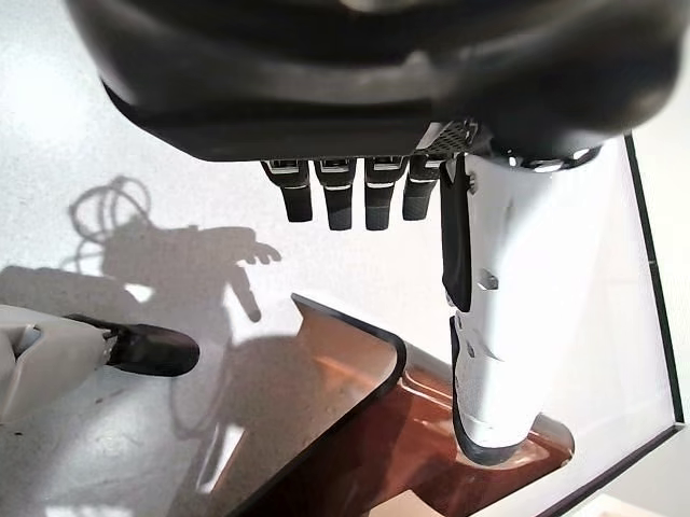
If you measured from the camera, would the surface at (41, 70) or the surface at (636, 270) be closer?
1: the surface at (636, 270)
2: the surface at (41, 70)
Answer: 2
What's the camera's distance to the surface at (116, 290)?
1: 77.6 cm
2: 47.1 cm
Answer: 2
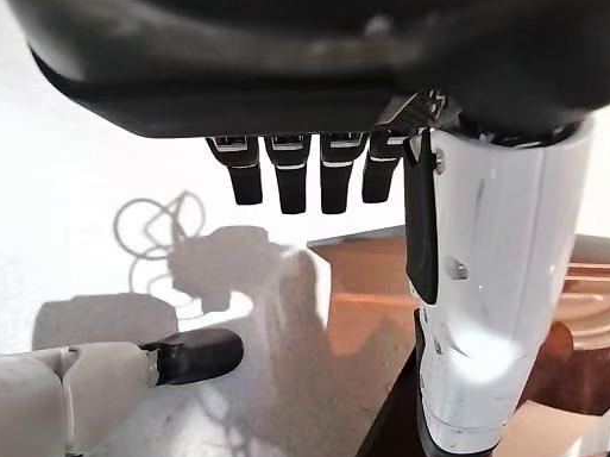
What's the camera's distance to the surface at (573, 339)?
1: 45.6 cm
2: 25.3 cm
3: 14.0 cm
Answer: 1
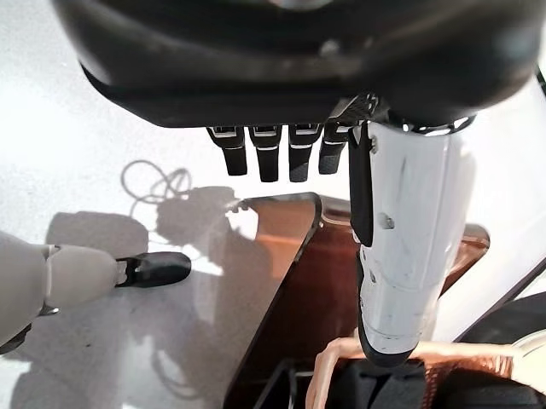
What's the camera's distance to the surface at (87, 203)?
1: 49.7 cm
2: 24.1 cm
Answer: 1
